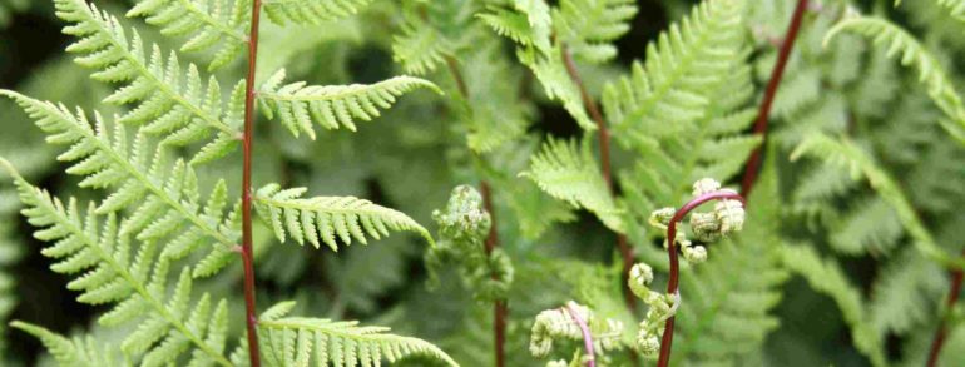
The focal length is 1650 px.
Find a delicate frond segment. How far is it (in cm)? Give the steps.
Location: (331, 102)
Endpoints: (263, 108), (440, 92)
Size in the image = √((440 - 263)² + (108 - 92)²) = 178 px
Real size ≈ 8.0 cm
Depth = focal length · real size / size in the image = 1650 · 8.0 / 178 = 74.2 cm
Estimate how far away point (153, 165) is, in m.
0.753
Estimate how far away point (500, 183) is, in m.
0.895
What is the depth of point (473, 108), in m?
0.881
